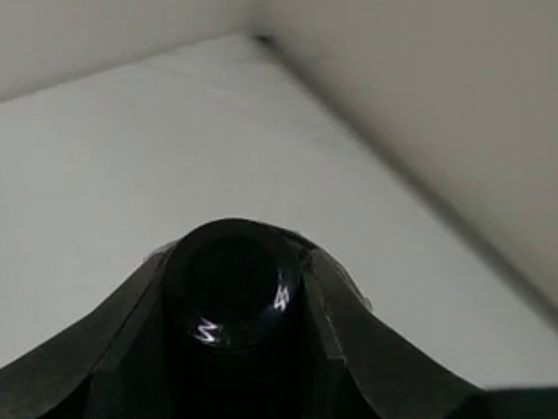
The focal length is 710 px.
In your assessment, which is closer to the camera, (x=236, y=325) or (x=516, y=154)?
(x=236, y=325)

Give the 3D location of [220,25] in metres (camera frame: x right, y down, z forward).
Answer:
(-0.064, -0.199, 0.753)

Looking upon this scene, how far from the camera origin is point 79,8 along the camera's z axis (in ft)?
2.147

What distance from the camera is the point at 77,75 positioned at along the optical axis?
70.4cm

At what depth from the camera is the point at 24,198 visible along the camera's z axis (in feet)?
1.928

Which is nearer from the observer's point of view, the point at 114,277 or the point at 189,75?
the point at 114,277

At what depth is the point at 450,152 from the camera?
24.77 inches

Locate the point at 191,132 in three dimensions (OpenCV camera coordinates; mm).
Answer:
(-82, -72, 658)

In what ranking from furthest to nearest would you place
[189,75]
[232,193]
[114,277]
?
1. [189,75]
2. [232,193]
3. [114,277]

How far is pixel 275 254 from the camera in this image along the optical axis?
0.411 feet

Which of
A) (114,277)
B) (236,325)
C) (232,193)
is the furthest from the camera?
(232,193)

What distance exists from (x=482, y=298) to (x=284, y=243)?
0.456m

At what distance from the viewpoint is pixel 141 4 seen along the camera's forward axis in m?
0.688

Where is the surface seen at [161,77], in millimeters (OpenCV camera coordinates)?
(-120, -135, 714)

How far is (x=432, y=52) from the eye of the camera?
0.605 m

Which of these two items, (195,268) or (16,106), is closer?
(195,268)

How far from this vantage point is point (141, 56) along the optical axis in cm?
72.9

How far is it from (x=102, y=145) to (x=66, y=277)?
14.9 centimetres

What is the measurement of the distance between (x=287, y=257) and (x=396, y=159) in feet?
1.793

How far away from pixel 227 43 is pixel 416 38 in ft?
0.762

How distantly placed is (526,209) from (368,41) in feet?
0.731

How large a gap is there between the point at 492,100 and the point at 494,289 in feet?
0.493

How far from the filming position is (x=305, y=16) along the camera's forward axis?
75.1 cm
